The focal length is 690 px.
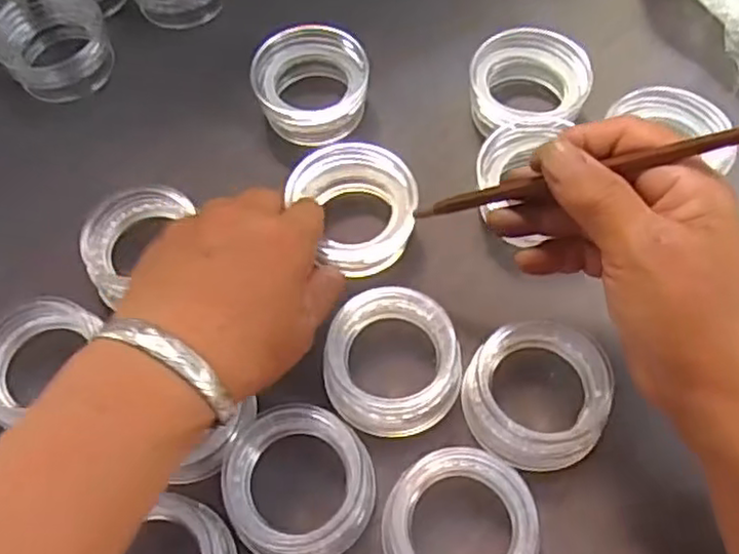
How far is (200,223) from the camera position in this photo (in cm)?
29.1

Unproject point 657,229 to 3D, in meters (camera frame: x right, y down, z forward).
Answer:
(0.102, -0.017, 0.246)

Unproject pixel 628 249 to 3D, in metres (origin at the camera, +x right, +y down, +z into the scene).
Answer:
(0.092, -0.010, 0.247)

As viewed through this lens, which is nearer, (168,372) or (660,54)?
(168,372)

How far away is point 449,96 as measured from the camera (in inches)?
17.36

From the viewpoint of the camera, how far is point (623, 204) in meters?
0.253

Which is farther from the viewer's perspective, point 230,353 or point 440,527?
point 440,527

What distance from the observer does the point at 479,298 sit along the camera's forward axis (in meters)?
0.362

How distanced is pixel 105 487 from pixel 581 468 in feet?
0.683

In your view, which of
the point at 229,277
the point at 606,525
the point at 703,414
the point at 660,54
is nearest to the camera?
the point at 703,414

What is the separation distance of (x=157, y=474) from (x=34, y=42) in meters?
0.351

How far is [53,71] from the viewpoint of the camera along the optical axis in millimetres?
445

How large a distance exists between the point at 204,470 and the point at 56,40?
32.0 cm

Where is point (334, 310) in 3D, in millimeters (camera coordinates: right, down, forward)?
(-17, 16, 326)

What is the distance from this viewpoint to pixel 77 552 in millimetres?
211

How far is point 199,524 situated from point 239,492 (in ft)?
0.074

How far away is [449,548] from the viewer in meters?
0.311

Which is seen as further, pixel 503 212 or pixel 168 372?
pixel 503 212

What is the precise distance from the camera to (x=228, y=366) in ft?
0.831

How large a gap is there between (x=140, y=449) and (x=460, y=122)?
0.930ft

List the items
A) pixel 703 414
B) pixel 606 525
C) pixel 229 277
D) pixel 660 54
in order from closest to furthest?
pixel 703 414 → pixel 229 277 → pixel 606 525 → pixel 660 54

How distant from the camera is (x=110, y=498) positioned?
221mm

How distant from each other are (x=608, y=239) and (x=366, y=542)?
0.558ft
